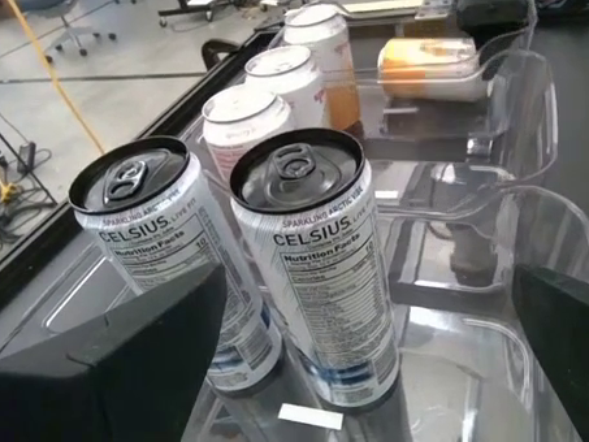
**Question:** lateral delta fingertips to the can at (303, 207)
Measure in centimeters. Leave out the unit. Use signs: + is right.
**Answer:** -2.1

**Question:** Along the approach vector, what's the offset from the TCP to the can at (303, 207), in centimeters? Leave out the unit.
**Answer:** 4.2

